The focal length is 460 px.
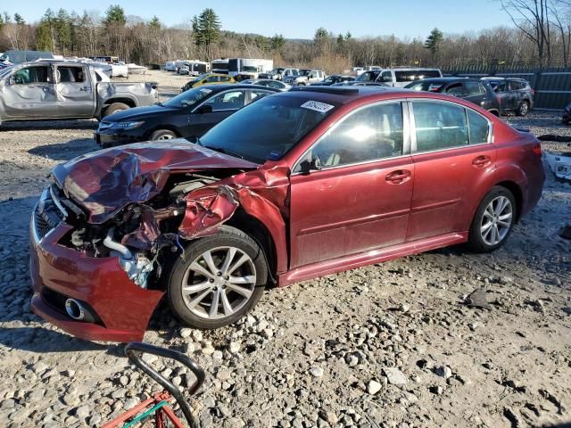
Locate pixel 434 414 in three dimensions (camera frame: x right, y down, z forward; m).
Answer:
(0.84, 1.13, 2.60)

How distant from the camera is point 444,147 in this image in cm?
421

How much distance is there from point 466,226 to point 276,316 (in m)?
2.16

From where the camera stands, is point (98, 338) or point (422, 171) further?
point (422, 171)

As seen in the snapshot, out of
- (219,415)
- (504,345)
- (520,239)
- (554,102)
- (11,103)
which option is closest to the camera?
(219,415)

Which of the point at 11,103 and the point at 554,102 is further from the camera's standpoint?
the point at 554,102

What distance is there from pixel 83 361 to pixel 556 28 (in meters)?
43.3

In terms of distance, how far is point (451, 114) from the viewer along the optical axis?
4359 millimetres

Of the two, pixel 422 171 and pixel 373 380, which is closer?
pixel 373 380

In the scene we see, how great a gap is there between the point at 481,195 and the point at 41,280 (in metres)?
3.82

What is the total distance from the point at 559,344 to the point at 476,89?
1330 cm

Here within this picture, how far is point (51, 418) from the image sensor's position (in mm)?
2457

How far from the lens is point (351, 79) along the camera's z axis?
27625 mm

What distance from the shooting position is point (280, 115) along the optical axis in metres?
4.20

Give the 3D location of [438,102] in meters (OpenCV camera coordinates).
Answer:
(1.42, -1.03, 4.29)

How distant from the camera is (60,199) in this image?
135 inches

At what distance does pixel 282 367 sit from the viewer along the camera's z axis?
293 cm

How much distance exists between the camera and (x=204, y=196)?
3070mm

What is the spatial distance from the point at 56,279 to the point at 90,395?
77 centimetres

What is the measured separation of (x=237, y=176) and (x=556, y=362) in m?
2.50

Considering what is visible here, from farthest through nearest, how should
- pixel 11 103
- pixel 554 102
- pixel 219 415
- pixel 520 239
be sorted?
pixel 554 102
pixel 11 103
pixel 520 239
pixel 219 415

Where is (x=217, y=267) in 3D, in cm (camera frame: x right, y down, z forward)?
(-47, 37, 320)

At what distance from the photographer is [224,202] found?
3.09 metres
